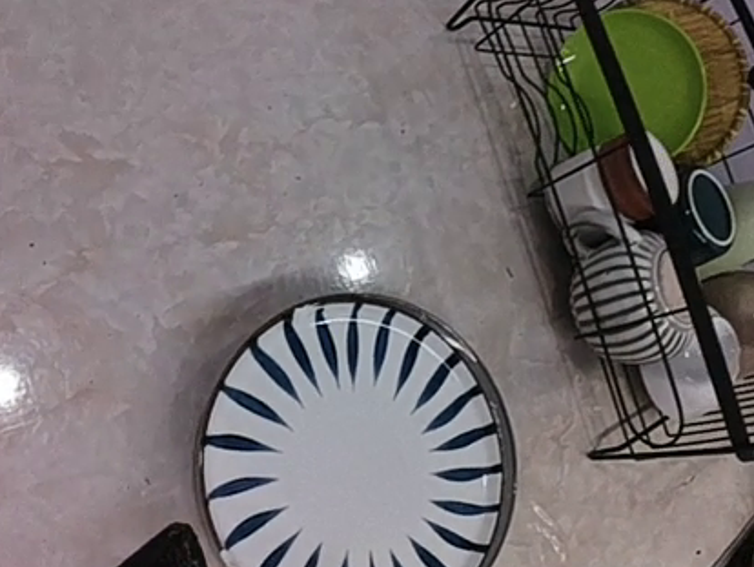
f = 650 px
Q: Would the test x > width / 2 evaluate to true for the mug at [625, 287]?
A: yes
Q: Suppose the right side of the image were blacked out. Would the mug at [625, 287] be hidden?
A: yes
